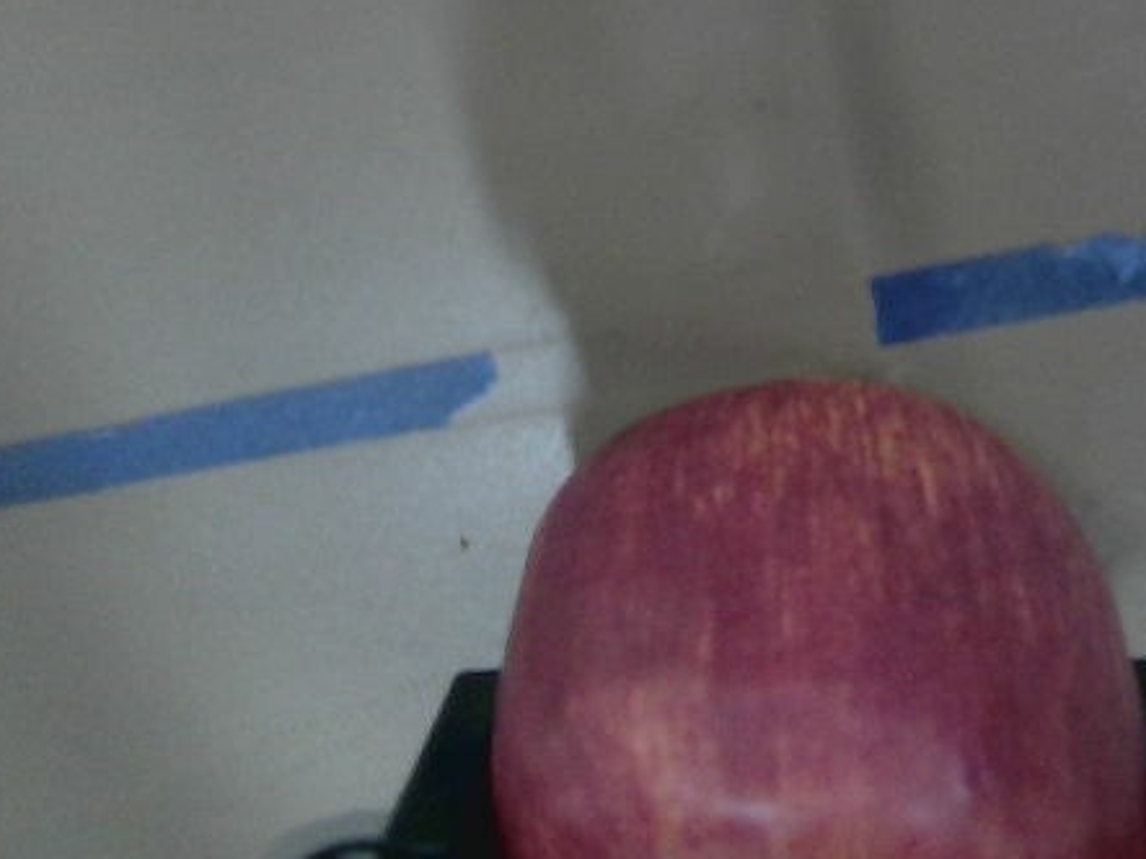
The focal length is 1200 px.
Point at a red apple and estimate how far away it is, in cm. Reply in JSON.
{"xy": [823, 666], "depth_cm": 11.6}
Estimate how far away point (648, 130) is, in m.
0.144
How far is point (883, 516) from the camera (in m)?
0.128
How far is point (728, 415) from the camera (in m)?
0.144
